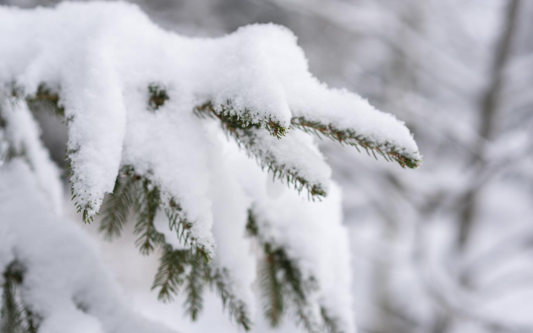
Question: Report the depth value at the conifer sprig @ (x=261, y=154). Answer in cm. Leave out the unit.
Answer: 28.7

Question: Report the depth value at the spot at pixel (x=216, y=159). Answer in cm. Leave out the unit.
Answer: 33.2

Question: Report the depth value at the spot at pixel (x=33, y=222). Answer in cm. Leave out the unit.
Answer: 34.5

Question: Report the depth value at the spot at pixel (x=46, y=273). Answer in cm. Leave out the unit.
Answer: 33.0

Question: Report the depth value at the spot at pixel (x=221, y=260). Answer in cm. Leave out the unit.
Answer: 32.9

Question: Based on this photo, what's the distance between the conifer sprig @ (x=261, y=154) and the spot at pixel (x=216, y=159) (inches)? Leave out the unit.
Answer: 2.3

